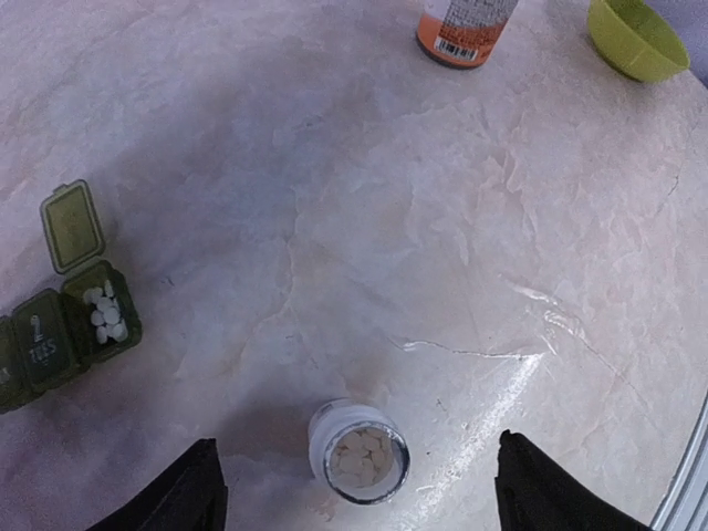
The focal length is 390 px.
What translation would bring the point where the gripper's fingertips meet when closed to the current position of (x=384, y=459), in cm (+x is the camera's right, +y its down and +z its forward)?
(0.7, 0.6, 1.0)

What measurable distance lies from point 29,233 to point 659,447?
0.387 metres

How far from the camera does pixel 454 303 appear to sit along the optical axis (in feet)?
0.593

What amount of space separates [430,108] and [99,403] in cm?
23.6

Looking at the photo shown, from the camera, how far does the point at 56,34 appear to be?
0.684ft

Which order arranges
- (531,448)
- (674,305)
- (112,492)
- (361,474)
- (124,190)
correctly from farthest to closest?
(674,305)
(124,190)
(112,492)
(361,474)
(531,448)

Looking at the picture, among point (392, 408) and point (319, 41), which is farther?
point (319, 41)

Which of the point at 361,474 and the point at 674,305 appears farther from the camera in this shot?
the point at 674,305

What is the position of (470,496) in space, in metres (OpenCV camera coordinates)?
(0.053, 0.106, 0.153)

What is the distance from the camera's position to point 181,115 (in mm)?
195

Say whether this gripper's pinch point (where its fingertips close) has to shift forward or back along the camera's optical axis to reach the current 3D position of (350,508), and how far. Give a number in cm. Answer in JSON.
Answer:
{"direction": "forward", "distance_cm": 5.2}

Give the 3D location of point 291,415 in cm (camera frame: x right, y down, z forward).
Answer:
(-2.7, 6.3, 15.6)

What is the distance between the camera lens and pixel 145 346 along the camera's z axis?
156 mm

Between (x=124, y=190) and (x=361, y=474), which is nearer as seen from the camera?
(x=361, y=474)

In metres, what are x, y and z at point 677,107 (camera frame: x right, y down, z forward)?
(0.323, -0.158, 0.275)

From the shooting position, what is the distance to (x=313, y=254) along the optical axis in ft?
0.589

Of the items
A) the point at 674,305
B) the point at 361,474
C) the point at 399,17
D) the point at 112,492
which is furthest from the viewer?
the point at 399,17

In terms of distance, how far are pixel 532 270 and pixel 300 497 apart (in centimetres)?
15.8

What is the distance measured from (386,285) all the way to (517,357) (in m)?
0.074

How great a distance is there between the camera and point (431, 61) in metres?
0.231

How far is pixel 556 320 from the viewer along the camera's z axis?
185 millimetres

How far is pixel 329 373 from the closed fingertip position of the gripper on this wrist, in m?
0.071

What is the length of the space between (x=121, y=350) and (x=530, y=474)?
154 mm

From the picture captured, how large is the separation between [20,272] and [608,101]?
419 millimetres

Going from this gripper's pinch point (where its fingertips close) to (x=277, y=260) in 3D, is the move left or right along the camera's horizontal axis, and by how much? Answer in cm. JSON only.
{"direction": "left", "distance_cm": 3.7}

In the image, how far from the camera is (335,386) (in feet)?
0.533

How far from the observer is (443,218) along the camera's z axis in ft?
0.637
